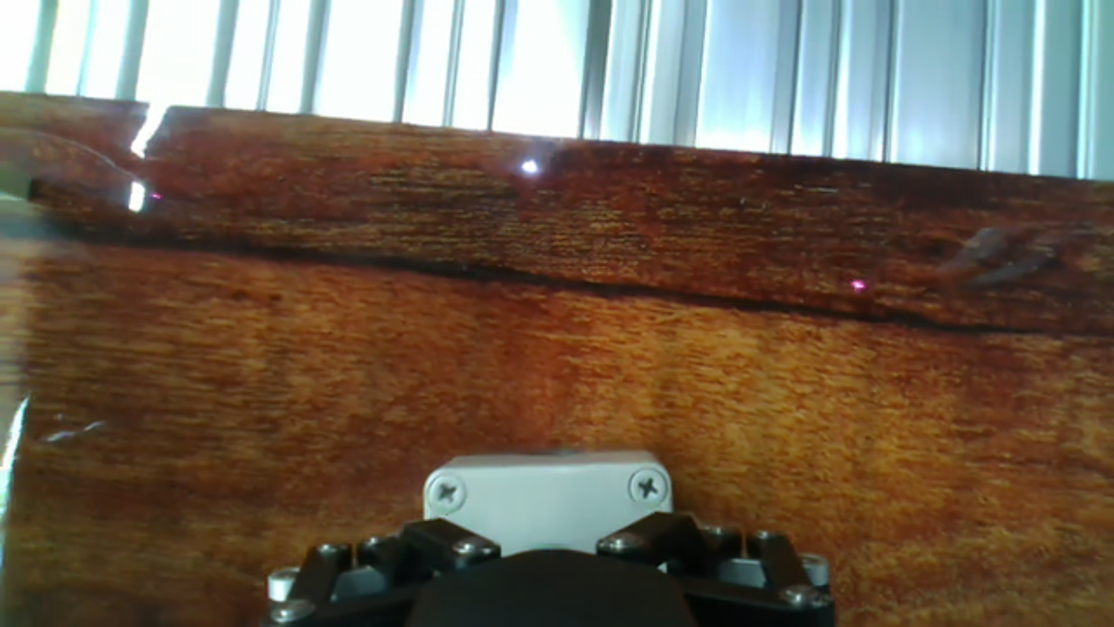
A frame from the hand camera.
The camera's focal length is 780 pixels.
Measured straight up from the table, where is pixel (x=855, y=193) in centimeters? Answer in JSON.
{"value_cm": 0.0}

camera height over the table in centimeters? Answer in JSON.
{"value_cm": 31.5}

